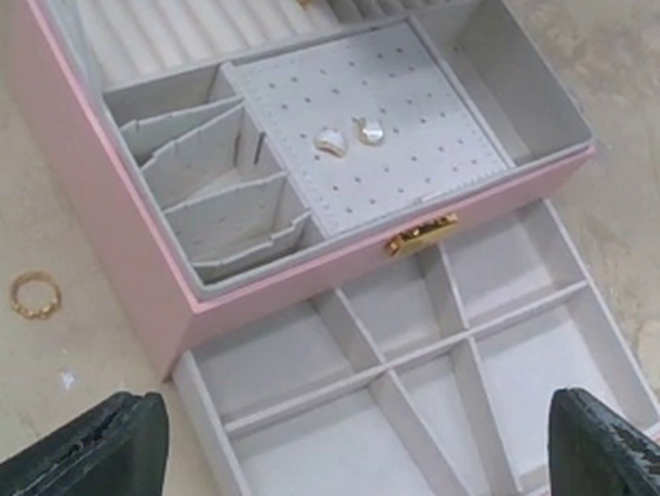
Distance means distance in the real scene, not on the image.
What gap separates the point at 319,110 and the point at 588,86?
0.254 meters

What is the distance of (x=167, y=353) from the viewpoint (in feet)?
1.277

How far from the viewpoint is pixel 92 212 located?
0.410 m

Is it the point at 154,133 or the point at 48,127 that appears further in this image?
the point at 48,127

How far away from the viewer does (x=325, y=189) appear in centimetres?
39.6

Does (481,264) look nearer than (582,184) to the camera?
Yes

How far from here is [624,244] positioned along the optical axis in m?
0.541

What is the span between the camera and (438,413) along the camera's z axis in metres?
0.438

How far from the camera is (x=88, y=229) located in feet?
1.390

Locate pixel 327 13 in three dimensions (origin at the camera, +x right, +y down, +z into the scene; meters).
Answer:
(0.000, -0.115, 0.455)

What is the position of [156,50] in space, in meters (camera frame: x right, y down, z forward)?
(-0.075, -0.086, 0.410)

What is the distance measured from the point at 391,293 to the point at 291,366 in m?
0.066

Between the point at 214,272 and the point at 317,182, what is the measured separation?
0.064 metres

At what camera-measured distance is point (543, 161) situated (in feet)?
1.417

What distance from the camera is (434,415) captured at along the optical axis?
438 millimetres

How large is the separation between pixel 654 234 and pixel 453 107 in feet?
0.616

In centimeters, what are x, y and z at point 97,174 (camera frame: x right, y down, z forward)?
(-9.5, -3.0, 38.7)

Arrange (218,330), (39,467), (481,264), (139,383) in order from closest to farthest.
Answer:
(39,467), (218,330), (139,383), (481,264)

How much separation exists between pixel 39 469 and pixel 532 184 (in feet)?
1.227

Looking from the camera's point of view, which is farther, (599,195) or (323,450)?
(599,195)

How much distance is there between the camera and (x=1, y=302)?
407mm

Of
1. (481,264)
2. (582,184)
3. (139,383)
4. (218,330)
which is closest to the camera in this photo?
(218,330)

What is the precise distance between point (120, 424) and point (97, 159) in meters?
0.270
